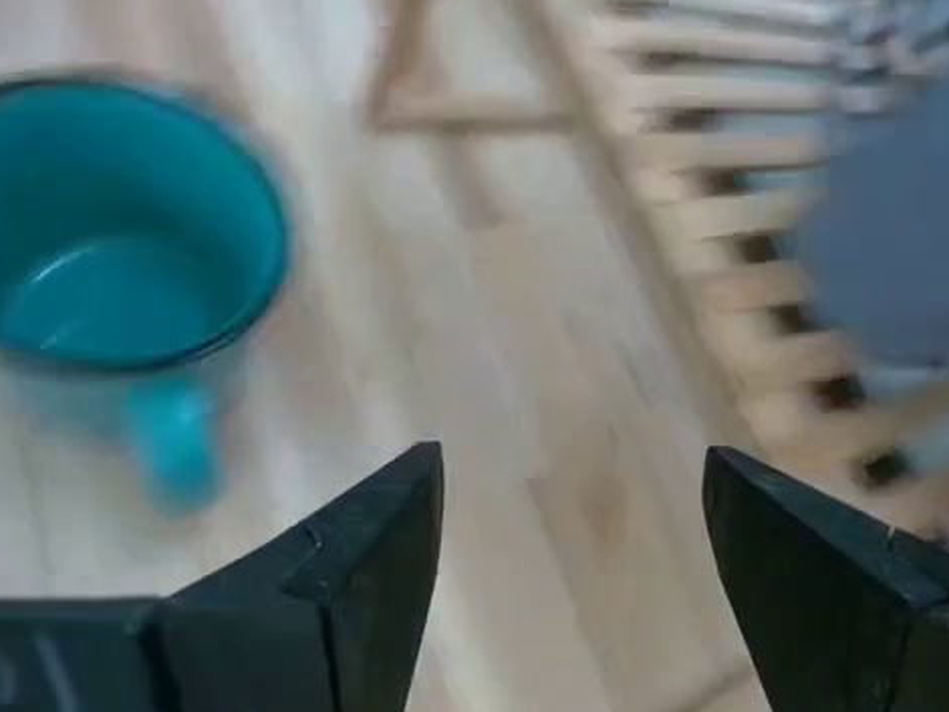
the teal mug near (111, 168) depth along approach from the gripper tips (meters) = 0.149
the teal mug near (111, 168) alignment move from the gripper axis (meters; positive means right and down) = (-0.159, -0.039)
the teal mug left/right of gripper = left
